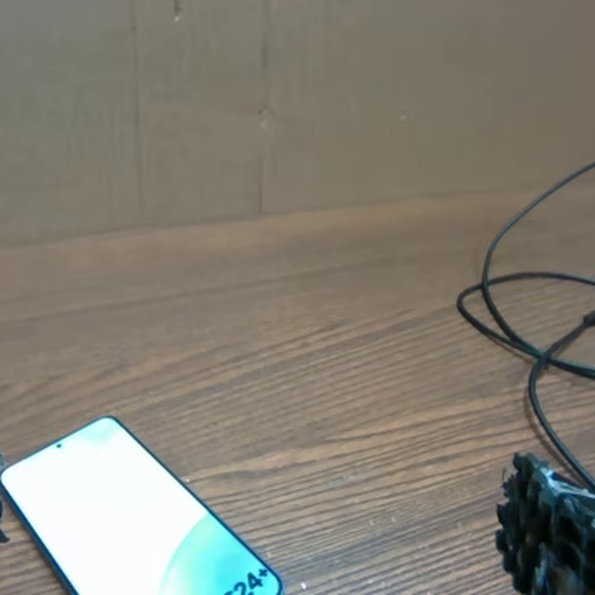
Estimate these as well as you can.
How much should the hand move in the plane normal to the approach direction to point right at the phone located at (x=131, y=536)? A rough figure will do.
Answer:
6 cm left, 15 cm down
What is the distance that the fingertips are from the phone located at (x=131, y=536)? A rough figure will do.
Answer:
20 cm
